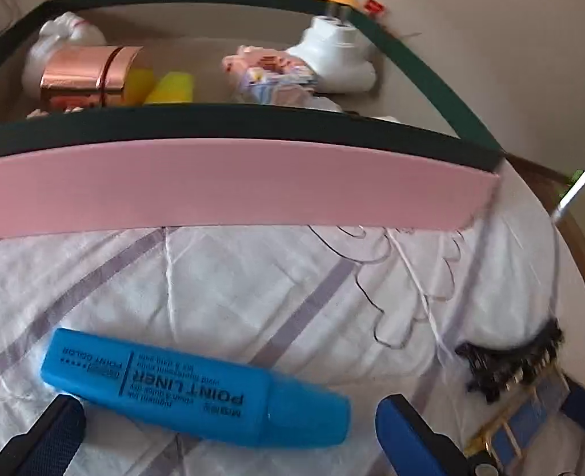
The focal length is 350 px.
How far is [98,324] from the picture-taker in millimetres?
110

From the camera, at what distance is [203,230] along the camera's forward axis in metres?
0.148

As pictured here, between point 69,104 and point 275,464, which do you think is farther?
point 69,104

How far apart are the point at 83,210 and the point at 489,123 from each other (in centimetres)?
212.6

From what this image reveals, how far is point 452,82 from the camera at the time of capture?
1.475 meters

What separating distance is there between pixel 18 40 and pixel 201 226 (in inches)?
8.15

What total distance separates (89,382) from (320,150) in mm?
114

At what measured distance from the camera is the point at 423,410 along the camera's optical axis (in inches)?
4.75

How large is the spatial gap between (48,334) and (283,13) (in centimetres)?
31.7

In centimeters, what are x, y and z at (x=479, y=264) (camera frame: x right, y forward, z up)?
(10.7, 18.0, -1.0)

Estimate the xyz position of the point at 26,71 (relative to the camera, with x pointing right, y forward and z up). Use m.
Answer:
(-0.153, 0.154, 0.113)

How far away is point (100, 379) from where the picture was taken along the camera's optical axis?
8.9 cm

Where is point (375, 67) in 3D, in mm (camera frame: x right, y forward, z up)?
(73, 262, 141)

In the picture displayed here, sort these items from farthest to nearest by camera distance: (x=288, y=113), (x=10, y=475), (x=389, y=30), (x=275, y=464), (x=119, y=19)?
(x=389, y=30), (x=119, y=19), (x=288, y=113), (x=275, y=464), (x=10, y=475)

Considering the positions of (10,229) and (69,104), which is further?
(69,104)

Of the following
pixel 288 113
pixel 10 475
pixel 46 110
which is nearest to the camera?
pixel 10 475

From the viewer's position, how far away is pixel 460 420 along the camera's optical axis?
12.1 centimetres

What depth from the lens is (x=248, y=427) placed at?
0.091m

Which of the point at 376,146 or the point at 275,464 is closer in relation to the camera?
the point at 275,464

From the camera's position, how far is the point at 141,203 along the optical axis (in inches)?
5.15

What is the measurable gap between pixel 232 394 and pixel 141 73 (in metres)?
0.163

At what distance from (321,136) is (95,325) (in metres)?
0.108

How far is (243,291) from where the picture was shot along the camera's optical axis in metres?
0.134
